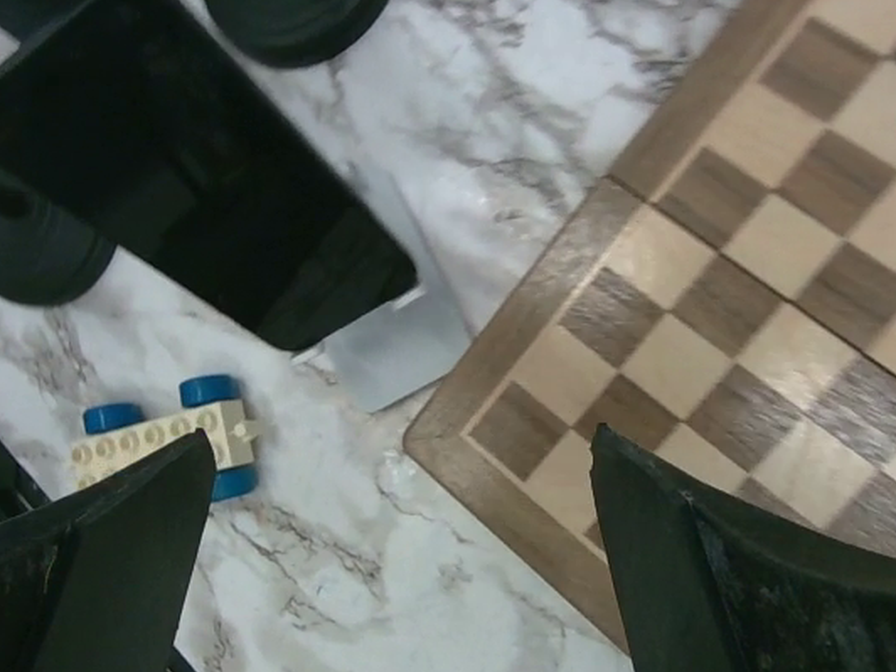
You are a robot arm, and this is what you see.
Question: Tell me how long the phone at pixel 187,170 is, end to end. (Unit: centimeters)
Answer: 14.6 cm.

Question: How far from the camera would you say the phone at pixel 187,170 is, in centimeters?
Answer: 19.7 cm.

